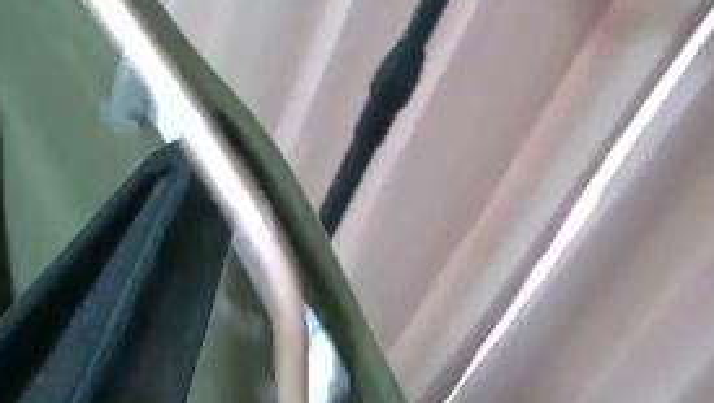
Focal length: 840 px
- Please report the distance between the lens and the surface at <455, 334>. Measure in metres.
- 1.052 metres or so.
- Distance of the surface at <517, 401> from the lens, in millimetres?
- I'd estimate 1008 millimetres.
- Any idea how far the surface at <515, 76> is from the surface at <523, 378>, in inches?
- They're about 14.6 inches apart.
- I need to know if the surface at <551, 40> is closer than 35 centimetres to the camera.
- No.
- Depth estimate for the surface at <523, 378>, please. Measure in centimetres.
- Somewhere near 98.4 centimetres.
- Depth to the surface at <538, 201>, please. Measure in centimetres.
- Looks like 87.9 centimetres.
